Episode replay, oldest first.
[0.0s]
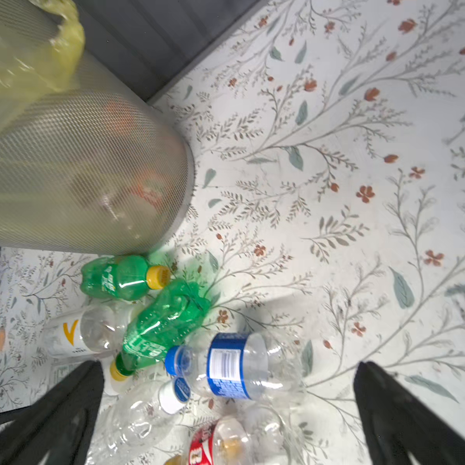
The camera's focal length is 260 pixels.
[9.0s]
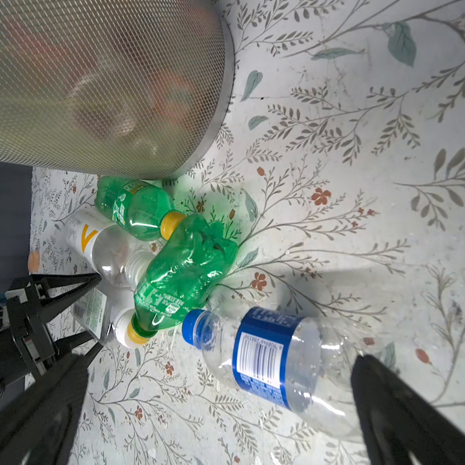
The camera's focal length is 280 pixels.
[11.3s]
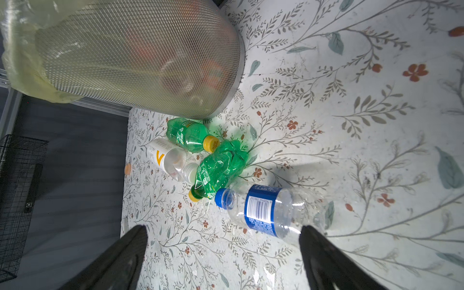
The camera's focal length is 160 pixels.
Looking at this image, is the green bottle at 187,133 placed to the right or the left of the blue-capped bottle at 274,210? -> Left.
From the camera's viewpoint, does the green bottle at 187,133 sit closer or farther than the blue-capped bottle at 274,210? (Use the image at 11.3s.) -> Farther.
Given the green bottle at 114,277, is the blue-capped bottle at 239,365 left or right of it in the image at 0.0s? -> Right.
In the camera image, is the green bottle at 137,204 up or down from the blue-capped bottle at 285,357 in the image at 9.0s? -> Up.
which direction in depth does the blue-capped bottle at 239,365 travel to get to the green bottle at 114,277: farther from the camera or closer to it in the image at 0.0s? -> Farther.
